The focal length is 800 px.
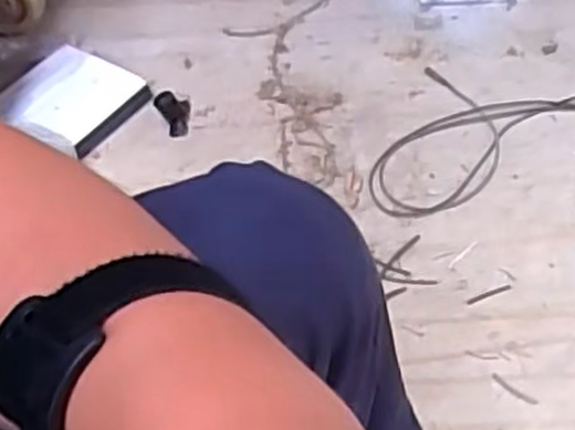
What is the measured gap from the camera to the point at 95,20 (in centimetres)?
126.4

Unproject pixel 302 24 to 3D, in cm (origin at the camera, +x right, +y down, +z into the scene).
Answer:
(2.6, -26.9, 117.2)

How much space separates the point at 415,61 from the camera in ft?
3.617

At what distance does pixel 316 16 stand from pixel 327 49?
0.266 ft

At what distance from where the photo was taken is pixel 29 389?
0.712 feet

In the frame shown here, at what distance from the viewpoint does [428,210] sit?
0.935 meters

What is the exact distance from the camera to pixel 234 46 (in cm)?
117.1

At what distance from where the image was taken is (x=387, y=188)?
3.165ft

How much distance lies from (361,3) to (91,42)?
0.386m

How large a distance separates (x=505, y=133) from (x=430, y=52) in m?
0.185

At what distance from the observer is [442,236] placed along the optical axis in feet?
2.990

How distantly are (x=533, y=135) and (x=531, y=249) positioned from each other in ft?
0.602

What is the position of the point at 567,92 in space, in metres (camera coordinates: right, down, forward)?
(0.365, -0.162, 1.014)

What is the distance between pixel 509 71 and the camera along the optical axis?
1.053 meters

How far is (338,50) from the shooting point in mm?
1129

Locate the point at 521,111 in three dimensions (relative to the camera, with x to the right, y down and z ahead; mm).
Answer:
(300, -135, 1008)
